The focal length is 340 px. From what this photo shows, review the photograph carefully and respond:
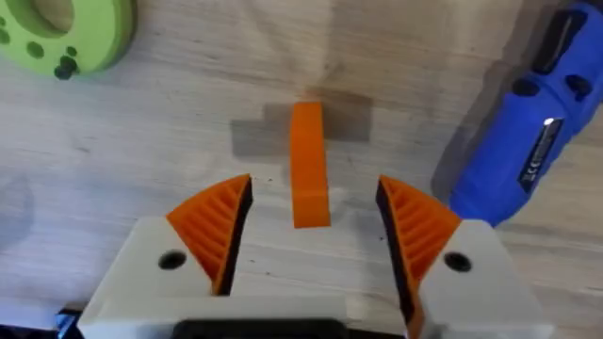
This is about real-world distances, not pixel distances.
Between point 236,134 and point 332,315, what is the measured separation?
0.17m

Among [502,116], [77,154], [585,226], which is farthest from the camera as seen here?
[585,226]

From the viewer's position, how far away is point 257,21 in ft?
0.71

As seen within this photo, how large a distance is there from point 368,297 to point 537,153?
21.5cm

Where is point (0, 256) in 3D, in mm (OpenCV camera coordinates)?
(-280, 85, 316)

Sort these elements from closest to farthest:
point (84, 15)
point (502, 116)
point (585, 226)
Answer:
point (84, 15) → point (502, 116) → point (585, 226)

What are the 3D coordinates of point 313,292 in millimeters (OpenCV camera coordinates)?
(8, 129, 348)

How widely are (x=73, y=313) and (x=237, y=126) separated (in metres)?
0.28

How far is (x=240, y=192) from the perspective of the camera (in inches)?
7.23

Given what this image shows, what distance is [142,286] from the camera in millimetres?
126

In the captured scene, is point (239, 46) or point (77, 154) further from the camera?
point (77, 154)

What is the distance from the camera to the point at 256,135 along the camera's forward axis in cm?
25.6

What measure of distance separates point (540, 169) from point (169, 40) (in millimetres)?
249

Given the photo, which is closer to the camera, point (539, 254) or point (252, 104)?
point (252, 104)

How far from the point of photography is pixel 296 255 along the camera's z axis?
1.052 ft

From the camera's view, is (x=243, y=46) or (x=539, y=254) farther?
(x=539, y=254)

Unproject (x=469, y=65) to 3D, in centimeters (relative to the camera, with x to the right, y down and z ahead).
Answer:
(11.0, -6.7, 23.1)

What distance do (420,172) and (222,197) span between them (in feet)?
0.54

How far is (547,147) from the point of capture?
21.0 centimetres

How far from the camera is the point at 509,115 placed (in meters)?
0.22

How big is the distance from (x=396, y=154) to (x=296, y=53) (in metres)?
0.11

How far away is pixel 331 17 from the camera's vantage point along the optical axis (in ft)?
0.70

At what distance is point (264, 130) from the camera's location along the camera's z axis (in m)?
0.25
